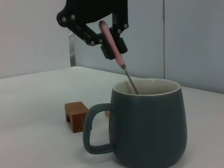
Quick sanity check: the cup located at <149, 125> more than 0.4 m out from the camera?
no
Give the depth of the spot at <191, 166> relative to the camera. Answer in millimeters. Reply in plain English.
In this image, the depth of the spot at <191, 166> is roughly 316 mm.
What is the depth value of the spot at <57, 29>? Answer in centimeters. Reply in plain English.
From the viewpoint of this photo, the spot at <57, 29> is 92.1 cm away.
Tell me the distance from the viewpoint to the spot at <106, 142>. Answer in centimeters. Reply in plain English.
From the viewpoint of this photo, the spot at <106, 142> is 38.4 cm away.
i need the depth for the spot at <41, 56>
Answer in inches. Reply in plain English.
The distance between the lens and the spot at <41, 56> is 35.6 in.
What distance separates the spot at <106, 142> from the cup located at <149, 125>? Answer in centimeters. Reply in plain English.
The 3D distance between the spot at <106, 142> and the cup located at <149, 125> comes to 10.5 cm.
